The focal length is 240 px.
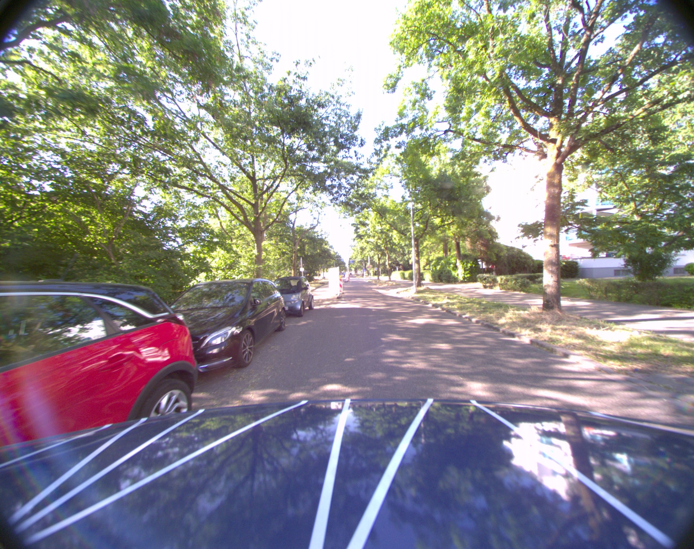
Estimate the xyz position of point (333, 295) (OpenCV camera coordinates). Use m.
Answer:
(-1.14, 1.37, 18.42)

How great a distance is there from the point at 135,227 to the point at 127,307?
8.09 m

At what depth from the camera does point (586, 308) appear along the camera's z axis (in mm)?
9178

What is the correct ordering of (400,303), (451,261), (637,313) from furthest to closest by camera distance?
(451,261)
(400,303)
(637,313)

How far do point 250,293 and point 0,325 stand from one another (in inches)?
152

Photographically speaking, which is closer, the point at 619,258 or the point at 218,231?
the point at 619,258

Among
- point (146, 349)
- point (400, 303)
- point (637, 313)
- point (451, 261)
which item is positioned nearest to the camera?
point (146, 349)

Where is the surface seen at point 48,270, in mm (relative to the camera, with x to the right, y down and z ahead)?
(-10123, -242, 8214)

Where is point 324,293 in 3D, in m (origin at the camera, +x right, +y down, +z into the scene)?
(-2.07, 1.42, 21.44)

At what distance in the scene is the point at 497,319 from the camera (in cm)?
786

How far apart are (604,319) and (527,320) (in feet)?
9.52

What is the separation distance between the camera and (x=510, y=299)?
12529mm

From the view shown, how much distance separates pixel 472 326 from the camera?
24.8 feet

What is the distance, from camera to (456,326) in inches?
303

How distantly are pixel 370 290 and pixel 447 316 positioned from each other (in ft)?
46.2

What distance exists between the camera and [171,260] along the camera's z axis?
6814 millimetres

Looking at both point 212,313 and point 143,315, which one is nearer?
point 143,315

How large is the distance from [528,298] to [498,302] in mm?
2186

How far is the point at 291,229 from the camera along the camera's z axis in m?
30.6

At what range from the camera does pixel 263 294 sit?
597 cm

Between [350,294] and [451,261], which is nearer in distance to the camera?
[350,294]

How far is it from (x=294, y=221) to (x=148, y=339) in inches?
1124

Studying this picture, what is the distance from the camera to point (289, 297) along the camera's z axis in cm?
906
